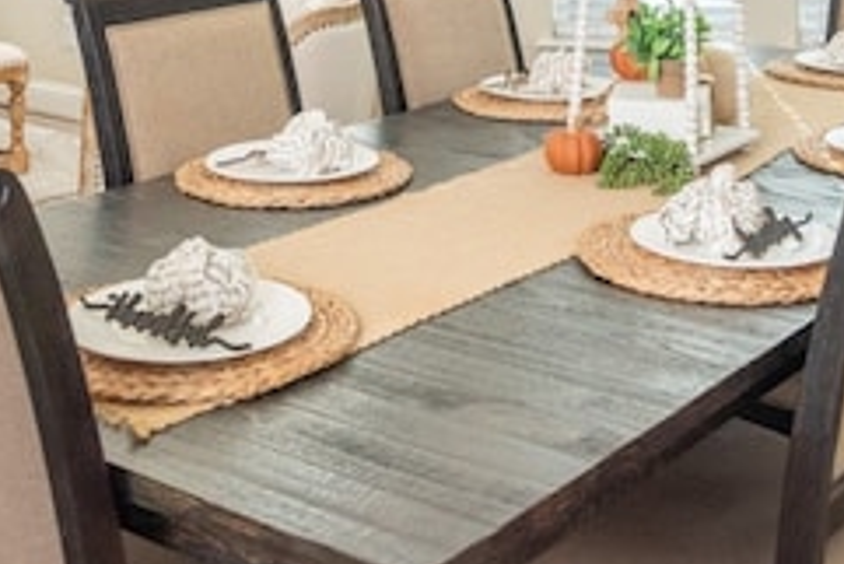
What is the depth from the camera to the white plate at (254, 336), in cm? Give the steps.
Opposite edges: (72, 330), (312, 317)
Actual size across the view: about 27.2 cm
Size in pixels = sqrt((312 - 72)^2 + (330 - 317)^2) = 240 px
Focal length: about 1680 px
Depth = focal length * actual size / size in pixels = 1680 * 27.2 / 240 = 190.4 cm
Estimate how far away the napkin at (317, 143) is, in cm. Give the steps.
Opposite edges: (267, 159), (368, 159)
Actual size across the view: about 16.5 cm
Size in pixels = 368 - 267 = 101 px
Depth = focal length * actual size / size in pixels = 1680 * 16.5 / 101 = 274.5 cm
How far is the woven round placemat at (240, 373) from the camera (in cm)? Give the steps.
Opposite edges: (92, 396), (358, 322)
Actual size across the view: about 29.8 cm
Size in pixels = sqrt((358 - 92)^2 + (396 - 322)^2) = 276 px
Depth = focal length * actual size / size in pixels = 1680 * 29.8 / 276 = 181.4 cm
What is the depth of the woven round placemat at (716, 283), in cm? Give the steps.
Opposite edges: (579, 246), (818, 298)
Actual size across the view: about 31.8 cm
Size in pixels = sqrt((818 - 579)^2 + (298 - 246)^2) = 245 px
Depth = focal length * actual size / size in pixels = 1680 * 31.8 / 245 = 218.1 cm
